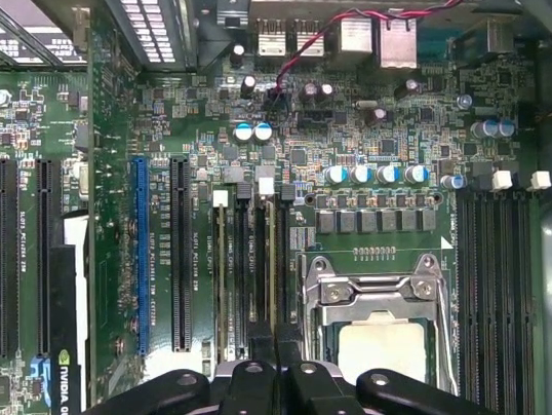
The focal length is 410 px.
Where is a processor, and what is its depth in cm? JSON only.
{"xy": [382, 348], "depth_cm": 19.5}
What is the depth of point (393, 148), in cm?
20.5
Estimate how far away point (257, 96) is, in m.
0.200
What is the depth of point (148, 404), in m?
0.094
